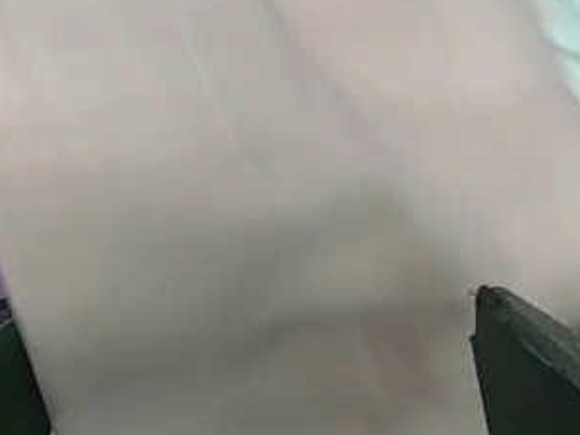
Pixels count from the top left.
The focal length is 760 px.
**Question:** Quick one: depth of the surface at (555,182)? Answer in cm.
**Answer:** 18.1 cm.

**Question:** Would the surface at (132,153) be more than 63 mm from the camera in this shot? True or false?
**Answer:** True.

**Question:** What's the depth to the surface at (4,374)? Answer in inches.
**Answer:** 4.6 in.

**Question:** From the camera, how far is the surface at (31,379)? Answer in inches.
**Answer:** 5.0 in.

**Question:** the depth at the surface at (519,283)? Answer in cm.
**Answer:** 17.5 cm.

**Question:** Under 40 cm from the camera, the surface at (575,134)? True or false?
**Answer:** True.

